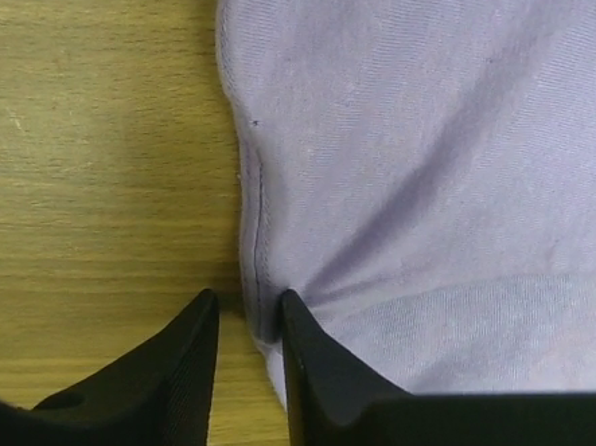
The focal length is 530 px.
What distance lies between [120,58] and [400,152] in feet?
0.23

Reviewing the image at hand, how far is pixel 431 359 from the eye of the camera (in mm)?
168

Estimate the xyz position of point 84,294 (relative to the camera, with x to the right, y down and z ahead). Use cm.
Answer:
(-5.9, 2.0, 14.2)

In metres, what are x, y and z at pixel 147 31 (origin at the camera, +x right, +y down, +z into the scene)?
(-0.033, -0.043, 0.116)

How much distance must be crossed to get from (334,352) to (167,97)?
70 millimetres

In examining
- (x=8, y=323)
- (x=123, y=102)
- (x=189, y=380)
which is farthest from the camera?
(x=8, y=323)

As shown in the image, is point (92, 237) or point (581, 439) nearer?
point (581, 439)

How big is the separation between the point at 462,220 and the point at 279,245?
51mm

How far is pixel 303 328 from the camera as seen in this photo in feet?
0.37

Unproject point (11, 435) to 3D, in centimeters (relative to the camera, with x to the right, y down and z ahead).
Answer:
(-2.2, 1.7, 3.9)

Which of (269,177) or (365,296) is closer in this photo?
(269,177)

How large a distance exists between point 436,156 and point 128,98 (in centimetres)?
7.8

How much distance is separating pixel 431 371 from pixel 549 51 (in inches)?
3.91

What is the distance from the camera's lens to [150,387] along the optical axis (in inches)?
3.12

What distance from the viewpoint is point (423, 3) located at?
0.12 m

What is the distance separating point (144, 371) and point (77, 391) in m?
0.01

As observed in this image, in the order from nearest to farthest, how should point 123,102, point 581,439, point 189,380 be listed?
point 581,439 → point 189,380 → point 123,102

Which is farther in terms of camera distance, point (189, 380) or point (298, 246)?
point (298, 246)

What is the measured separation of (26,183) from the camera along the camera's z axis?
0.13 meters

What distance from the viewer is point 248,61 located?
11.6 cm

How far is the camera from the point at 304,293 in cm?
14.8

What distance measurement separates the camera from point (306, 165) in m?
0.13

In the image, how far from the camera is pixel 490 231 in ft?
0.49
